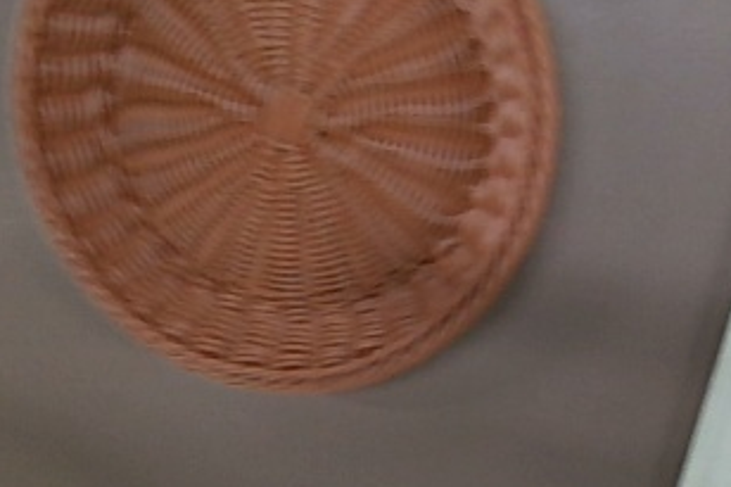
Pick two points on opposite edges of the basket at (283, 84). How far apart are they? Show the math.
Physical span: about 28.8 cm
Edges: (15, 100), (554, 100)
Apparent span = 554 - 15 = 539 px
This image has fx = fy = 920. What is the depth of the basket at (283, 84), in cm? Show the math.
Depth = focal length * physical span / apparent span = 920 * 28.8 / 539 = 49.2 cm
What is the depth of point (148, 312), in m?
0.525
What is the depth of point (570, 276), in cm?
52.2
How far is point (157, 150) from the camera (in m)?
0.532
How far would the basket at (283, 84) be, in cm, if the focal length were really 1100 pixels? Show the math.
Depth = focal length * physical span / apparent span = 1100 * 28.8 / 539 = 58.8 cm
